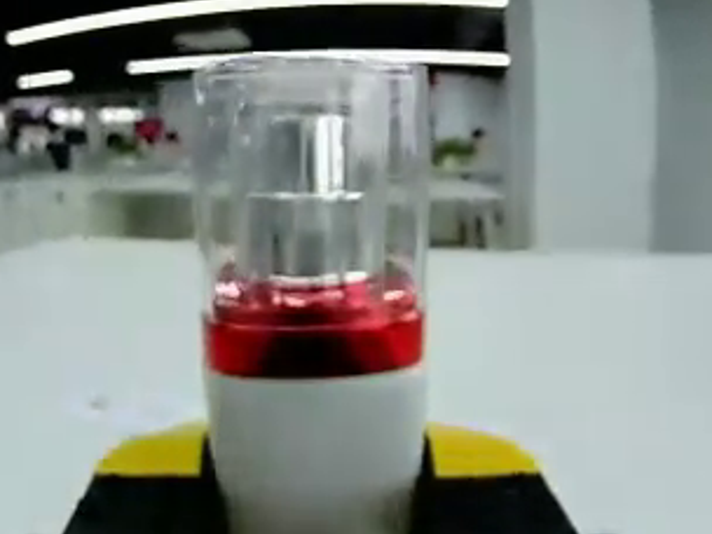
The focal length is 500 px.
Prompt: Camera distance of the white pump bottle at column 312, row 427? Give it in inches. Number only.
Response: 3.0

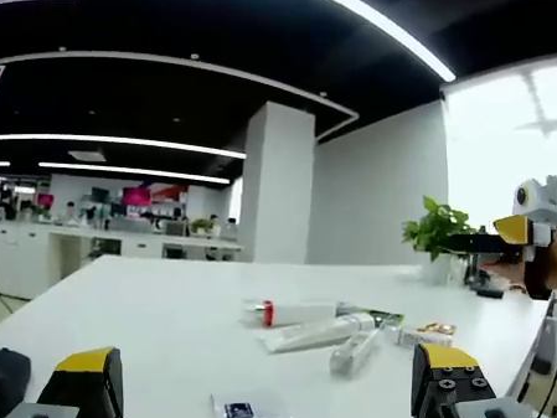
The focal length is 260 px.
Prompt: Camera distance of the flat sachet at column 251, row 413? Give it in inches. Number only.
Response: 6.7

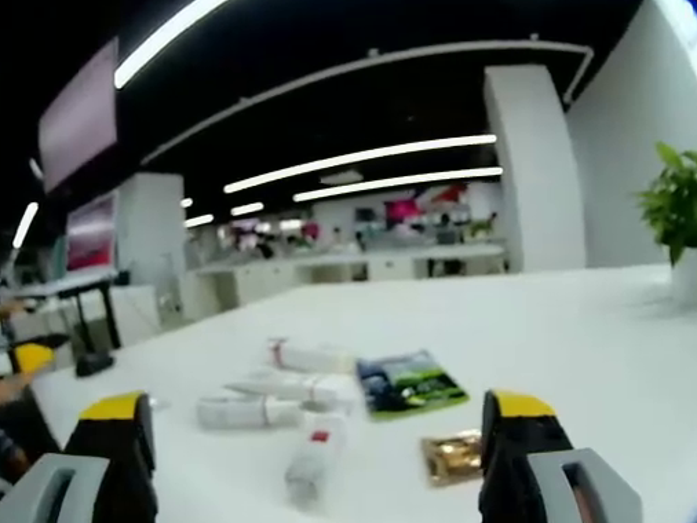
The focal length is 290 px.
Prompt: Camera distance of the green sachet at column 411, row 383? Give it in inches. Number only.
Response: 13.4

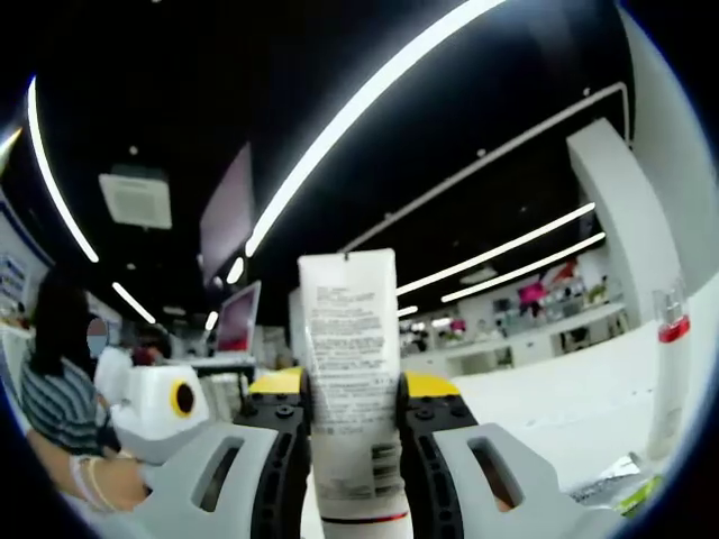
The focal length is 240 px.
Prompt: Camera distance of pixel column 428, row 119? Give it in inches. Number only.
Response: 75.5

